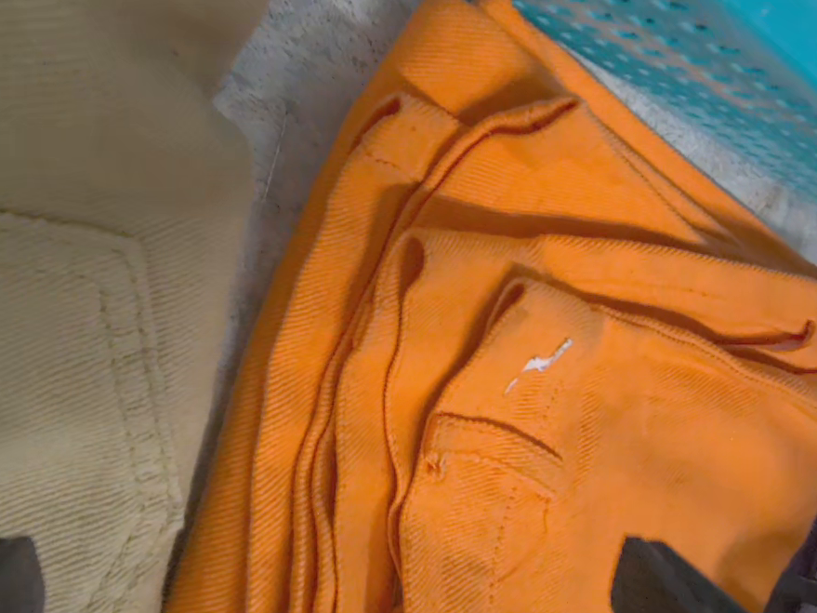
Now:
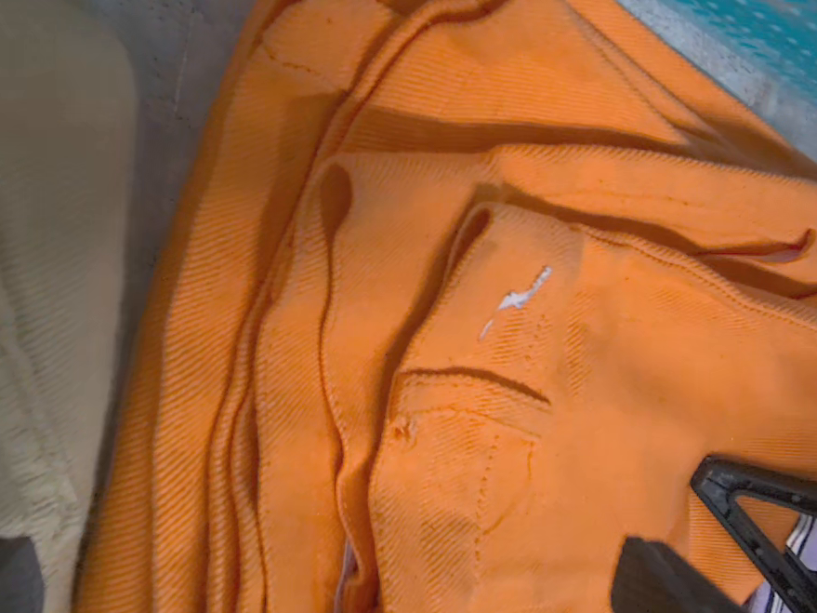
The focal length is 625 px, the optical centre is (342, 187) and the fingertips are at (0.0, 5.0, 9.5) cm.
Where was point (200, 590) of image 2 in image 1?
[284, 587]
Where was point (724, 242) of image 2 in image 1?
[739, 331]
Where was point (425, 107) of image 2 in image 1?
[481, 198]
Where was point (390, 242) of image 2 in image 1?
[448, 304]
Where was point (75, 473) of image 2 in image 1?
[181, 478]
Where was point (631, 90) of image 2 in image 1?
[655, 195]
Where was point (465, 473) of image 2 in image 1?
[485, 518]
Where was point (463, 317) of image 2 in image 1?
[492, 373]
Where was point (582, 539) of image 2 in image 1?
[590, 601]
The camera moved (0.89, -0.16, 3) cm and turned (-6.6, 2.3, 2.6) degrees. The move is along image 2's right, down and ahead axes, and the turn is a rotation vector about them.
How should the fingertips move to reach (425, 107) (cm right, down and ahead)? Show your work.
Same point in image 1: (481, 198)
Lens distortion: small, but non-square pixels can throw off triangulation
Estimated depth ≈ 14.7 cm
Right of the camera = (x - centre x) * depth / focal length = (425 - 342) * 14.7 / 625 = 2.0 cm
Down from the camera = (y - centre y) * depth / focal length = (107 - 187) * 14.7 / 625 = -1.9 cm
Offset = (right, down, depth) - fingertips = (2.0, -1.9, 14.7) - (0.0, 5.0, 9.5) = (2.0, -6.9, 5.2) cm
Between the fingers? no
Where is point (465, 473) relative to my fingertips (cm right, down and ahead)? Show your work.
Same point in image 1: (485, 518)
Lens distortion: small
Without the rotation = (485, 518) rotated by (6.6, -2.3, -2.6) degrees = (465, 423)
Parallax in y = 423 - 473 = -50 px
Pixels from centre = 423 - 187 = 236 px
Depth = (focal length * move down - pixels from centre * move ahead) / parallax = (625 * (-0.16) - 236 * 3) / (-50) = (-100 - 708) / (-50) = -808 / (-50) = 16.2 cm
Right of the camera ≈ 3.2 cm
Down from the camera ≈ 6.9 cm
Offset = (right, down, depth) - fingertips = (3.2, 6.9, 16.2) - (0.0, 5.0, 9.5) = (3.2, 1.9, 6.7) cm
Between the fingers? no
